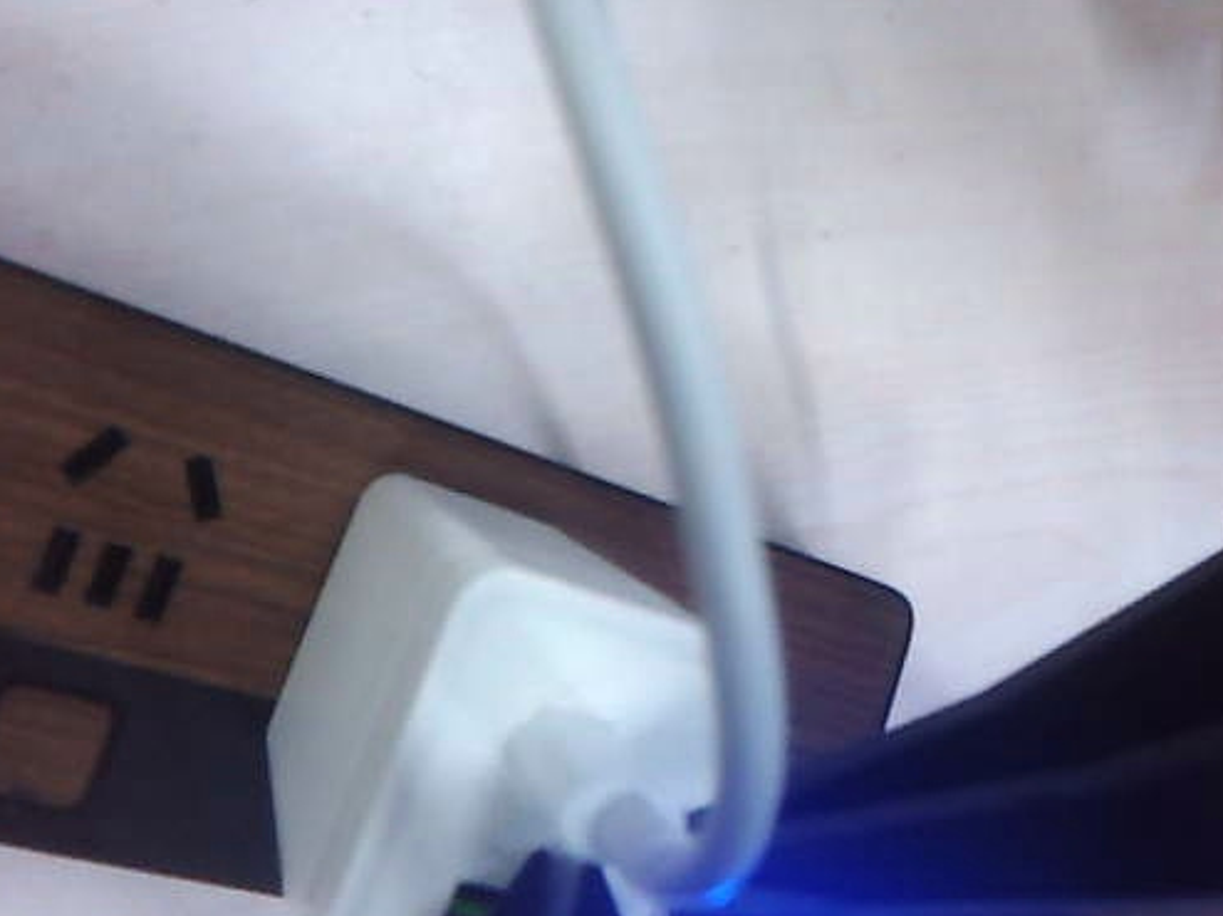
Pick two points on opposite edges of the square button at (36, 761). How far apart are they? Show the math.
Physical span: about 1.4 cm
Edge pixels: (25, 801), (56, 694)
Apparent span = sqrt((56 - 25)^2 + (801 - 694)^2) = 111 px
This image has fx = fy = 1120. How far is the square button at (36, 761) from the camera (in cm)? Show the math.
Distance = focal length * physical span / apparent span = 1120 * 1.4 / 111 = 14.1 cm
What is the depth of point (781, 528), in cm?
21.1
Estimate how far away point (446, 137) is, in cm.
18.3
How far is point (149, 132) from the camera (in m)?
0.167
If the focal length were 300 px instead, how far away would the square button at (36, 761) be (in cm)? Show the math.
Distance = focal length * physical span / apparent span = 300 * 1.4 / 111 = 3.8 cm
